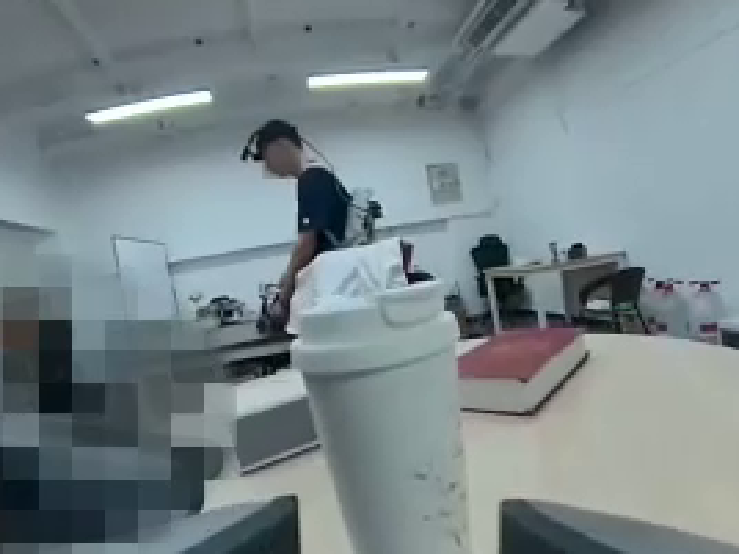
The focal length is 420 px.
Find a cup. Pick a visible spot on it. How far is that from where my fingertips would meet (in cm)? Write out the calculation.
Where the fingertips would meet: pixel (369, 490), depth: about 10.7 cm
Cup: pixel (387, 447), depth: about 19.6 cm
Forward = object depth - fingertip depth = 19.6 - 10.7 = 8.9 cm
Right of the fingertips: about 0.3 cm
Down from the fingertips: about 2.1 cm
Total distance = sqrt(forward^2 + right^2 + down^2) = sqrt(8.9^2 + 0.3^2 + 2.1^2) = 9.1 cm
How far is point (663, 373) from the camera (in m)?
0.542
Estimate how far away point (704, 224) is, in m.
2.598
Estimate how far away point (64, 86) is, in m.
3.444
